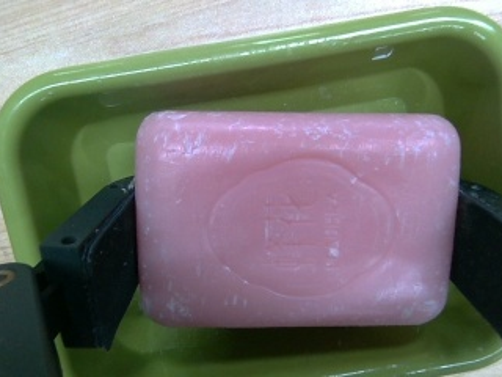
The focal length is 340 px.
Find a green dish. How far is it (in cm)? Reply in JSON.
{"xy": [427, 60], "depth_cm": 9.0}
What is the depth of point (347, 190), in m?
0.07
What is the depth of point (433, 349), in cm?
9.1
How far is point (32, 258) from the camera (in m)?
0.08
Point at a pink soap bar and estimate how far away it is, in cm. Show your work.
Location: (298, 203)
Opposite edges: (137, 219), (454, 219)
Size in the image = 454 - 137 = 317 px
Real size: about 6.7 cm
Distance from the camera = focal length * real size / size in the image = 340 * 6.7 / 317 = 7.2 cm
